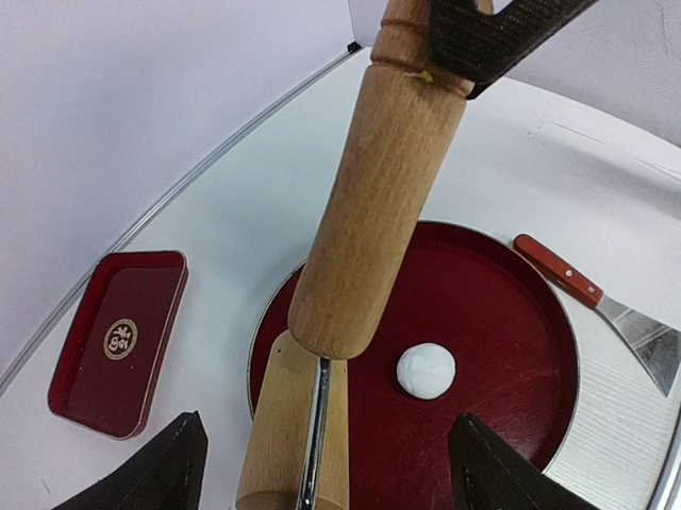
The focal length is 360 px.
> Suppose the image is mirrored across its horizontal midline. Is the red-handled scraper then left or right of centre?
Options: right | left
right
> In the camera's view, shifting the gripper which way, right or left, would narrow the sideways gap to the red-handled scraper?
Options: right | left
right
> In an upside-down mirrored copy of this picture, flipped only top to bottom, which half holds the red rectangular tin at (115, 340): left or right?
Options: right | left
left
